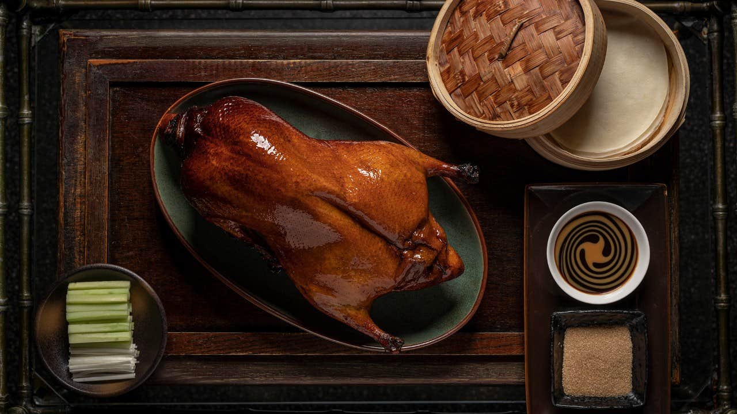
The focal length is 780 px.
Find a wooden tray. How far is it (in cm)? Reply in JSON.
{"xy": [194, 295], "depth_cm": 79.0}
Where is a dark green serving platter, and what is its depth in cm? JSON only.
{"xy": [277, 288], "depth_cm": 78.2}
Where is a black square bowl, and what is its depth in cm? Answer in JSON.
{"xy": [600, 321], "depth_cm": 76.4}
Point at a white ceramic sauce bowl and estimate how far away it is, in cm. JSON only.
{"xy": [637, 267], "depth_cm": 75.9}
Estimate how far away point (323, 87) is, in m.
0.786
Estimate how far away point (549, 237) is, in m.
0.761
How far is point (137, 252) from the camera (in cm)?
79.2
